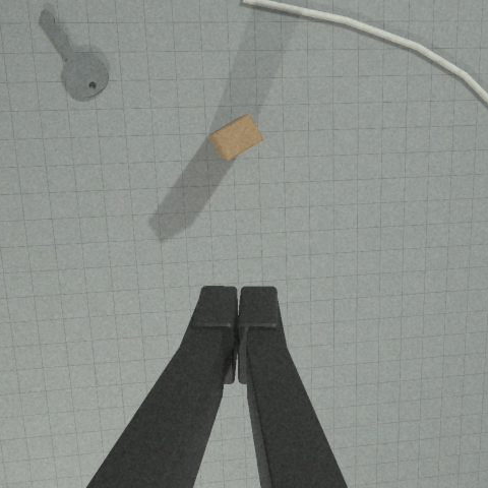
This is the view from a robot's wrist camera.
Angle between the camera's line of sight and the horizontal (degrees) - 77°
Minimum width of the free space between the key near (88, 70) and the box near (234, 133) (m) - 0.06 meters
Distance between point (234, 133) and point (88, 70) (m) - 0.11 meters
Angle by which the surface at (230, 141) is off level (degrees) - 0°
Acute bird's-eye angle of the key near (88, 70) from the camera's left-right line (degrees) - 58°
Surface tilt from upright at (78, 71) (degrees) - 90°
